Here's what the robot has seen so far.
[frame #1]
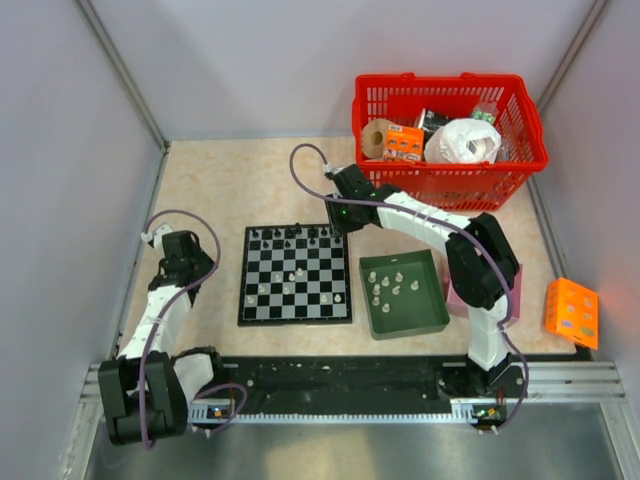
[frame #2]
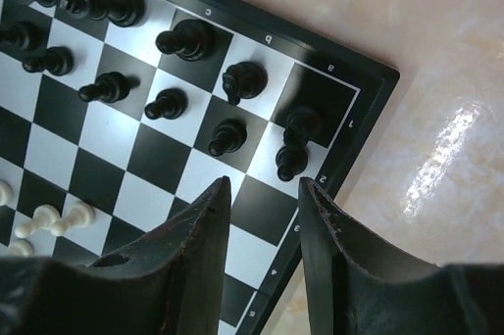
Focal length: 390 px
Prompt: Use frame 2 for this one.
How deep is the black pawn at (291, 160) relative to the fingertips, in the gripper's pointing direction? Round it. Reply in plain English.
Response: It's 1 inch.

